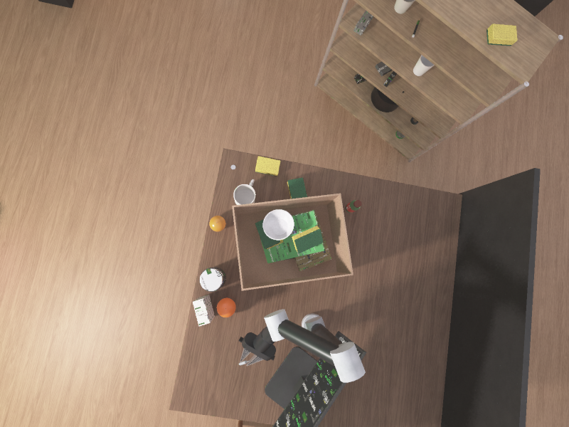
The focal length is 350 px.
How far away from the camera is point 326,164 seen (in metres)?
2.384

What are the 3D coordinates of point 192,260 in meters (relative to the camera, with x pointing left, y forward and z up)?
(0.581, 2.212, -0.298)

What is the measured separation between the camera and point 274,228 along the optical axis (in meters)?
1.326

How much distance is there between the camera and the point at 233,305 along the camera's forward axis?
1.363 metres

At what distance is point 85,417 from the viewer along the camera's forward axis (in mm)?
2032

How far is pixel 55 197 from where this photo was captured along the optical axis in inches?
86.23

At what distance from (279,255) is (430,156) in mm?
1610

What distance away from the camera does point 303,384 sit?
4.192 feet

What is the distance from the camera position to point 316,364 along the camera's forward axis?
1299 millimetres

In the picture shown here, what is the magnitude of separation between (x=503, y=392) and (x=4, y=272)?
258.2 cm

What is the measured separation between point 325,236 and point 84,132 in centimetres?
177.0

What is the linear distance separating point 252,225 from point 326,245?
31.6 cm

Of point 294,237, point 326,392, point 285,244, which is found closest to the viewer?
point 326,392

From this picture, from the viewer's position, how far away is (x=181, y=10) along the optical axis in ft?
8.025

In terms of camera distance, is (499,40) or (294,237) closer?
(294,237)

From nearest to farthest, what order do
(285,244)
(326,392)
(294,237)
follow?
(326,392) → (294,237) → (285,244)

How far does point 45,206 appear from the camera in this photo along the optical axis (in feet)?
7.142

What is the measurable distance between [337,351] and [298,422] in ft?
1.264

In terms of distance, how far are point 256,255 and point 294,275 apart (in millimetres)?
180

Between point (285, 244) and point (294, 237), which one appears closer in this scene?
point (294, 237)

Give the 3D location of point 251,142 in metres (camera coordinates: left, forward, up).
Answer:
(0.222, 2.357, 0.475)

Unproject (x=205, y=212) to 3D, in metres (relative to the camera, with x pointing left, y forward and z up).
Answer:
(0.511, 2.262, 0.007)
